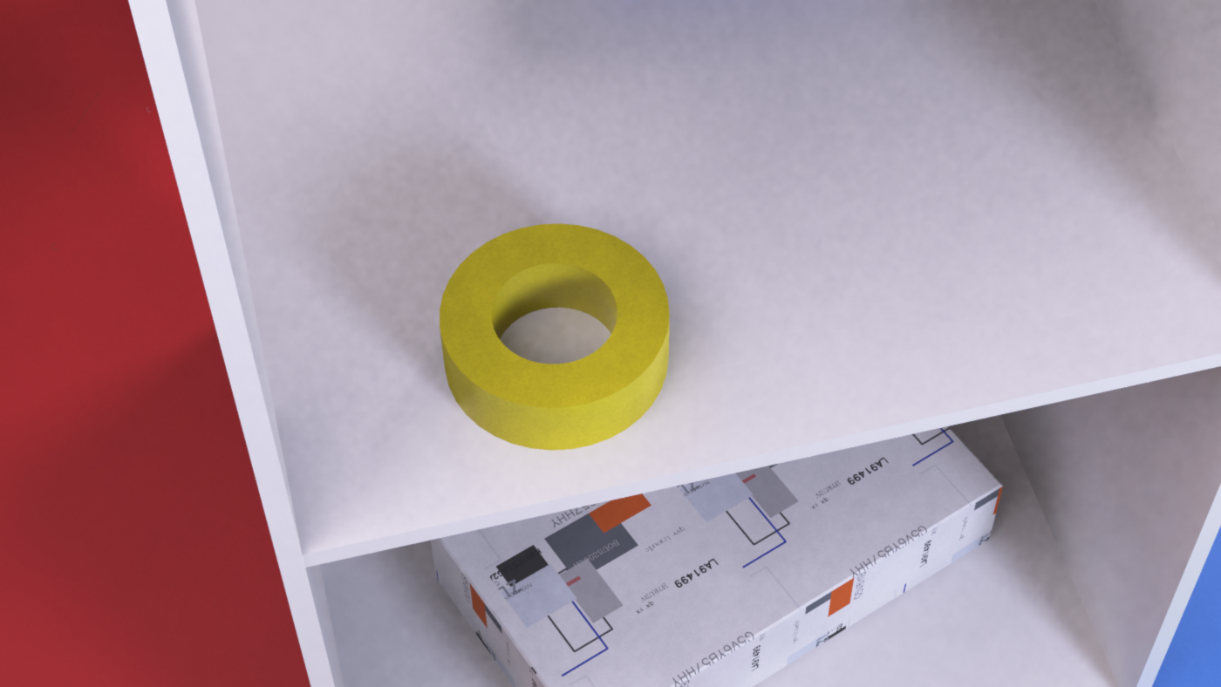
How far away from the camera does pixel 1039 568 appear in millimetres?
763

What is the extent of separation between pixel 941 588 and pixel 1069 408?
0.082 m

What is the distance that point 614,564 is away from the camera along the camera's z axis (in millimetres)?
722

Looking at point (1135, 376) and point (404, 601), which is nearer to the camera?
point (1135, 376)

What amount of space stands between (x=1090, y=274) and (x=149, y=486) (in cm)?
38.1

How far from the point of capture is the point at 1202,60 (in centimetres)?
57.0

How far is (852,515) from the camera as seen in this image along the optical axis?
2.402ft

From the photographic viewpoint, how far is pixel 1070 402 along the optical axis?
72.4 centimetres

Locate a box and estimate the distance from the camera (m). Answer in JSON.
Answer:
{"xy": [718, 566], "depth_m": 0.721}

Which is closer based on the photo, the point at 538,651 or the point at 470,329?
the point at 470,329

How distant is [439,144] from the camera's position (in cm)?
60.2

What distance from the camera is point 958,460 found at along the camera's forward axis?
74.5 centimetres

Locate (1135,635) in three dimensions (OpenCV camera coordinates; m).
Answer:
(0.174, 0.097, 0.709)

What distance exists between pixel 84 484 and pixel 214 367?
0.223 ft

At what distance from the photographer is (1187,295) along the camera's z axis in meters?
0.568

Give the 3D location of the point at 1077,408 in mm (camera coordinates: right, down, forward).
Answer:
(157, 22, 718)

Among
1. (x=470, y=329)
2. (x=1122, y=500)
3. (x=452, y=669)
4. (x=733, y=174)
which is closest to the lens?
(x=470, y=329)

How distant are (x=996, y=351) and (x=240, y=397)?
8.01 inches
